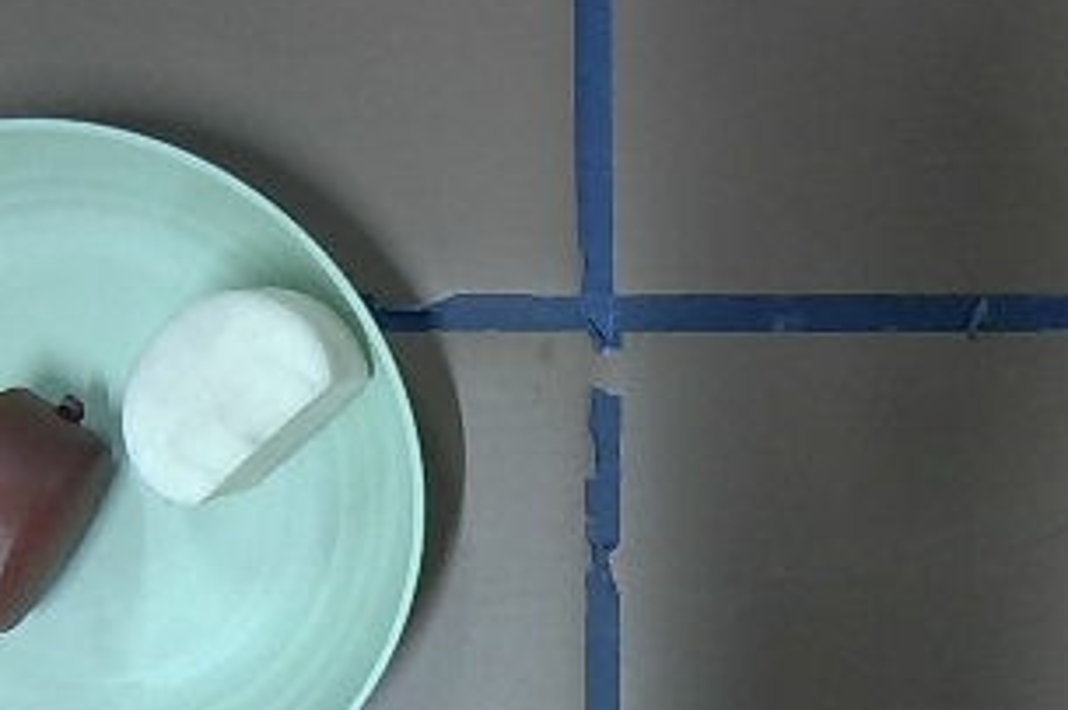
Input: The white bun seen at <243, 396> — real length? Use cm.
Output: 6 cm.
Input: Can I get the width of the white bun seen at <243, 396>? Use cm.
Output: 4 cm.
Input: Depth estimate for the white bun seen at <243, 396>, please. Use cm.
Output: 42 cm.
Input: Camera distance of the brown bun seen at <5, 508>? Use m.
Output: 0.42 m.
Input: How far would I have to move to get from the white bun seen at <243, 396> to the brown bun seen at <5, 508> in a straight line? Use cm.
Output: 7 cm.
